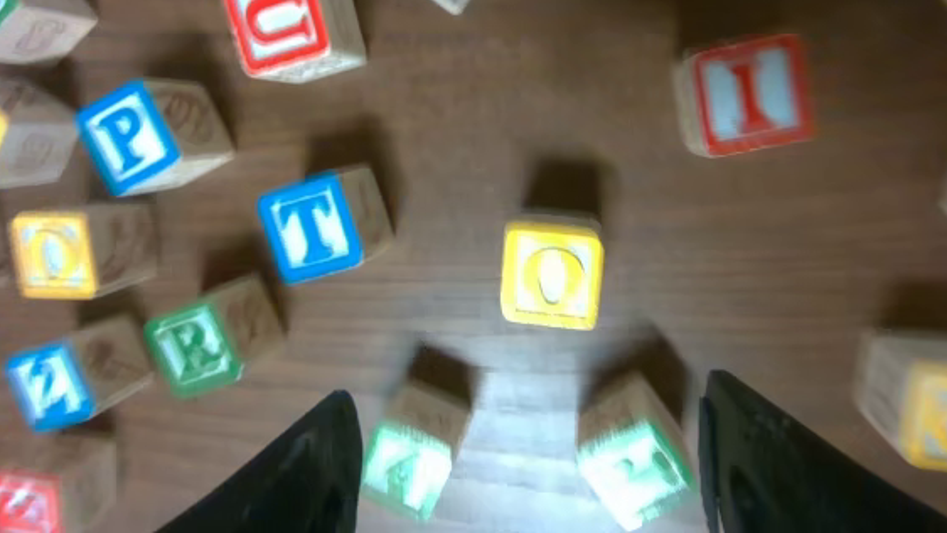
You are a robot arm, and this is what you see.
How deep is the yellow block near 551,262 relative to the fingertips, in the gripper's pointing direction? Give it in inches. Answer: About 3.1 in.
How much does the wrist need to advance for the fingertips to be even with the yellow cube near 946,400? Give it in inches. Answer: About 2.1 in.
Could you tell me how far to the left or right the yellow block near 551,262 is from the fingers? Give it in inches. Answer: 0.4 in right.
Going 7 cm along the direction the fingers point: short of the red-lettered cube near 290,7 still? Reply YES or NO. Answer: YES.
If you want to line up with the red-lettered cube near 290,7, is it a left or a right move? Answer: Left.
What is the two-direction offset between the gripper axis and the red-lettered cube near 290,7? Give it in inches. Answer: 2.7 in left, 2.5 in up.
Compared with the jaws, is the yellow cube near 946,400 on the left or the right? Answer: Right.
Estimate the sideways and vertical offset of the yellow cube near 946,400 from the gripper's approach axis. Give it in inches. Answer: 5.0 in right, 1.7 in down.
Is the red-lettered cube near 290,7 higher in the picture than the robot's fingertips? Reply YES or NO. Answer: YES.
